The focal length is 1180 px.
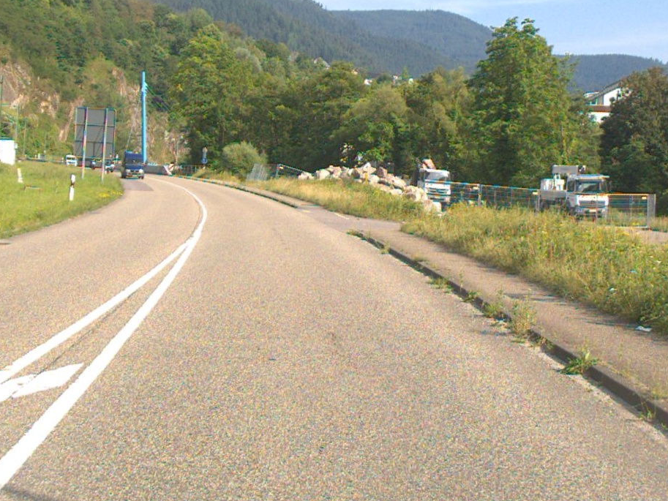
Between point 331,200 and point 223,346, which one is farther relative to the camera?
point 331,200

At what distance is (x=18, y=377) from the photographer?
30.2 feet

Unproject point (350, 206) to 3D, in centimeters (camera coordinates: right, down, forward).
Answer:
(70, -179, 5043)

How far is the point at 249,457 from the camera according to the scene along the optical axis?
6.66 metres

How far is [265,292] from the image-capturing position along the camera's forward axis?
16126 millimetres

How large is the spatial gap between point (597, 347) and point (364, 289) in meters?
6.79

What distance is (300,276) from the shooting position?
18.6m

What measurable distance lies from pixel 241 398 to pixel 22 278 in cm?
985

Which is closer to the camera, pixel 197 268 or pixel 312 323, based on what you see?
pixel 312 323

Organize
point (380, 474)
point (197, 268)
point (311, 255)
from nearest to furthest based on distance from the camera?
1. point (380, 474)
2. point (197, 268)
3. point (311, 255)

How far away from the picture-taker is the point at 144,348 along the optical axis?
1081cm

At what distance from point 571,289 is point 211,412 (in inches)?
339

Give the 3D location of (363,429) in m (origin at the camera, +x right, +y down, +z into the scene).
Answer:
(0.19, 1.08, 7.52)

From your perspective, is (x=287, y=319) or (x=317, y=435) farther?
(x=287, y=319)

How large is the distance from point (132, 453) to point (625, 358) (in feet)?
14.2

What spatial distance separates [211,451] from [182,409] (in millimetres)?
1158

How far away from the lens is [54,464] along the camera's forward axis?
21.4ft

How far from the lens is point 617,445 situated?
7223mm

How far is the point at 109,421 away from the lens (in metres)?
7.62

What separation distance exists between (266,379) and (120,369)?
123 cm

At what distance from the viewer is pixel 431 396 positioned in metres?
8.71

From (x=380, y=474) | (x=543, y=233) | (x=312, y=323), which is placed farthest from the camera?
(x=543, y=233)

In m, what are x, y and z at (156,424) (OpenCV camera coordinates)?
(-1.13, 1.05, 7.61)
